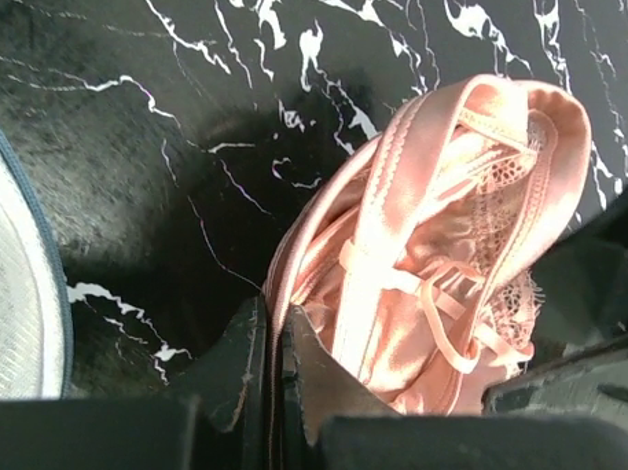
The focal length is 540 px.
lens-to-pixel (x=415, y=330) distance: 17.0 cm
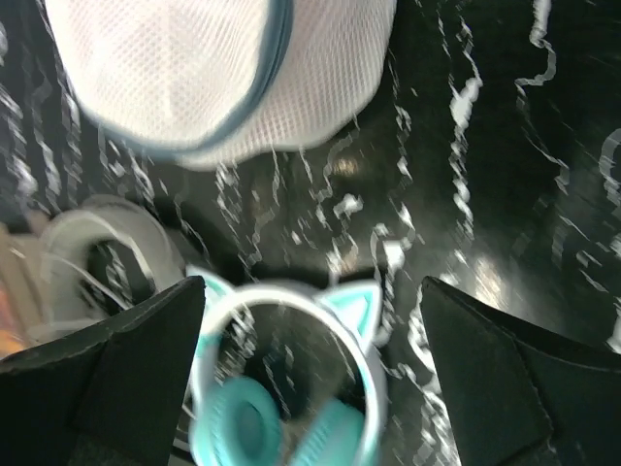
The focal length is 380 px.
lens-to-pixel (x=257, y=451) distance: 32.6 cm
